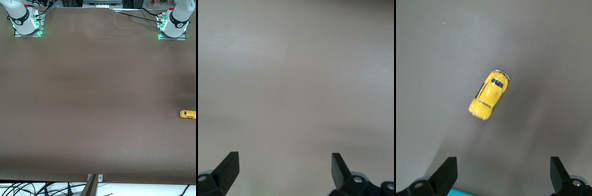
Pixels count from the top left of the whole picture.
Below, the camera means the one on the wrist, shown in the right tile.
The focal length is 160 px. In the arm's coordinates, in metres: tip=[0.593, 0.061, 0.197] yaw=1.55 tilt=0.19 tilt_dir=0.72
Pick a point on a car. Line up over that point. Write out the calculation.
Car: pixel (489, 95)
Going straight down, the gripper lands at: (497, 107)
Error right in the picture ≈ -0.016 m
Error up in the picture ≈ 0.035 m
Picture right, in the arm's axes = (cos(yaw), sin(yaw)) = (cos(1.55), sin(1.55)) = (0.021, 1.000)
Picture up, in the arm's axes = (-sin(yaw), cos(yaw)) = (-1.000, 0.021)
Move = error right * picture right + error up * picture up = -0.016 * (0.021, 1.000) + 0.035 * (-1.000, 0.021) = (-0.035, -0.015) m
Target = tip + move = (0.593, 0.061) + (-0.035, -0.015) = (0.558, 0.046) m
Distance to move = sqrt((-0.035)^2 + (-0.015)^2) = 0.038 m
Lined up already (within 0.02 m)? 0.038 >= 0.02, so no
